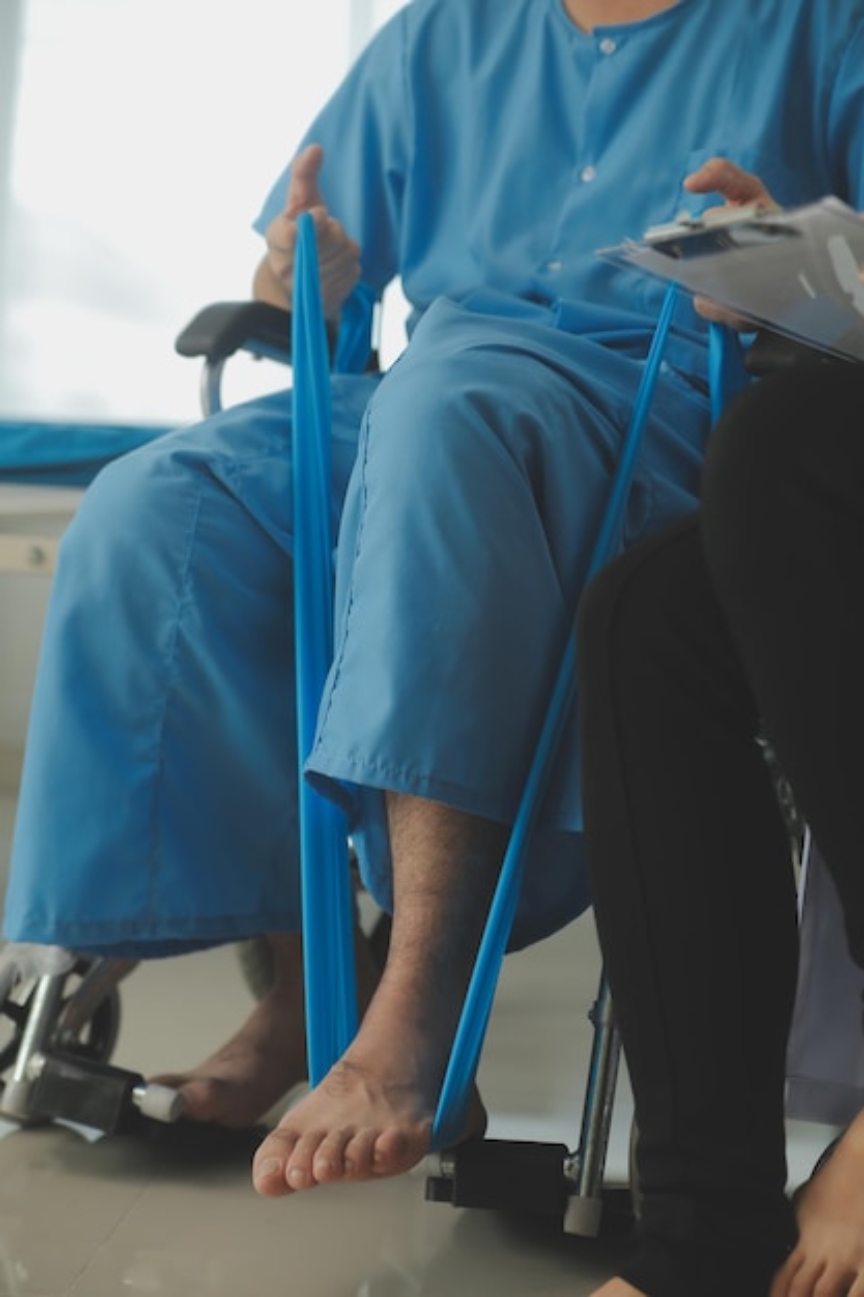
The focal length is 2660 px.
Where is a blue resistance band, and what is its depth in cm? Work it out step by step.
Pixel: (311, 682)
Edge pixels: (305, 216), (324, 1074)
Size in pixels = √((324 − 305)² + (1074 − 216)²) = 858 px
Physical size ≈ 61.0 cm
Distance = focal length × physical size ÷ size in pixels = 2660 × 61.0 ÷ 858 = 189.1 cm
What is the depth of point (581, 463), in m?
1.88
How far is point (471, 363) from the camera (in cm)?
189.1
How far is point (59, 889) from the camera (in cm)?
198.9
